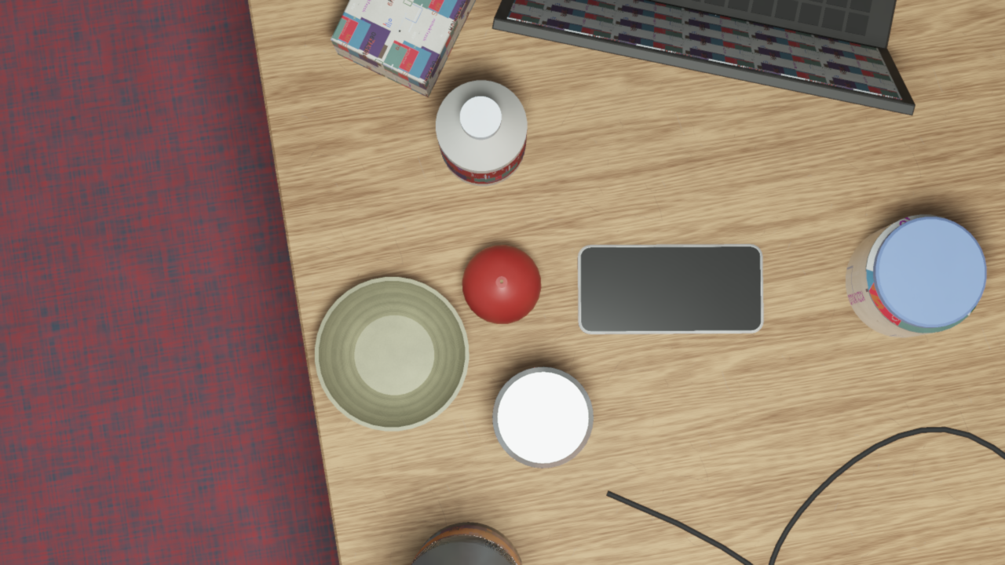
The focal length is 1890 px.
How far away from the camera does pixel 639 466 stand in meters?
1.489

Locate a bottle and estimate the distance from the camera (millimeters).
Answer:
(481, 133), 1368 millimeters

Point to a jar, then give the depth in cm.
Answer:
(916, 276), 138.5 cm

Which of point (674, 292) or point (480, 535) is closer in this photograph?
point (480, 535)

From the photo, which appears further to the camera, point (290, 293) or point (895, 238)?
point (290, 293)

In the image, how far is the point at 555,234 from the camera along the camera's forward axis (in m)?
1.501

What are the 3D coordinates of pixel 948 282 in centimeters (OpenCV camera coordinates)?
(32.7, 0.0, 138.5)

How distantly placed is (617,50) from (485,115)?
0.109m

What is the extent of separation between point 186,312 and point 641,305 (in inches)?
31.25

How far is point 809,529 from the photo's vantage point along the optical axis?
1.485m

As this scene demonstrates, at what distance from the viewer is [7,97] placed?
84.60 inches

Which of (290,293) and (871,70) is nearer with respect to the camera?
(871,70)

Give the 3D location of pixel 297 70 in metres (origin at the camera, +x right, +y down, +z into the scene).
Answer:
(-0.163, -0.169, 1.511)

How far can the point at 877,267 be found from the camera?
4.550 feet

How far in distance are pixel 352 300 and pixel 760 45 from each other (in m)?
0.368

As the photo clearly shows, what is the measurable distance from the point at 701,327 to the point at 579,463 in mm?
144

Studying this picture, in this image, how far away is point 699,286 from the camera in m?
1.490

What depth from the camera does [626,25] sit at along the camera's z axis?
4.562ft

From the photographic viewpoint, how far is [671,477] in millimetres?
1488
